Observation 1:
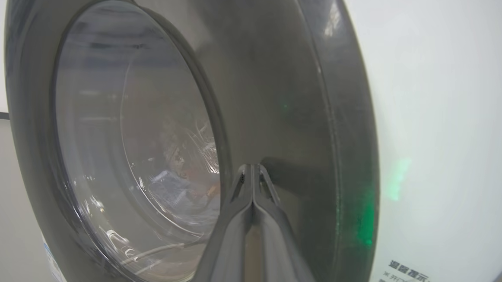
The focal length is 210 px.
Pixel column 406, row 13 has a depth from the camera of 8.2 centimetres.
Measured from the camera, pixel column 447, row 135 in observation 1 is 8.4 centimetres away.
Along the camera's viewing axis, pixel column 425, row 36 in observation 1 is 8.1 centimetres out.
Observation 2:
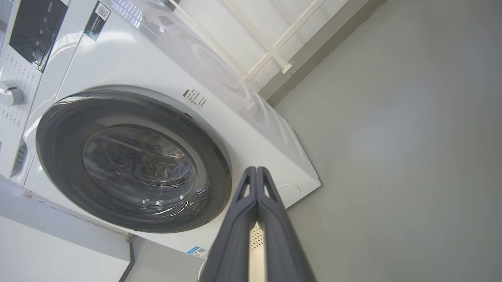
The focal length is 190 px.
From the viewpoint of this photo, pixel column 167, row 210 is 51.6 centimetres away.
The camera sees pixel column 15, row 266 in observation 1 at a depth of 45.7 centimetres.
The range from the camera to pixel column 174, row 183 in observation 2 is 53.6 centimetres.
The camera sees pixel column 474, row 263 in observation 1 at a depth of 8.6 centimetres.
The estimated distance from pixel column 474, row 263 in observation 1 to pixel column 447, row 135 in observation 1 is 5.6 centimetres.
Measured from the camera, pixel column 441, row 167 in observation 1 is 8.7 centimetres away.
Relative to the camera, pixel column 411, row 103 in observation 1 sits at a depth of 8.7 centimetres.
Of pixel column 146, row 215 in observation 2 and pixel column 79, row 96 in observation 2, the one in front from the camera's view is pixel column 79, row 96 in observation 2.
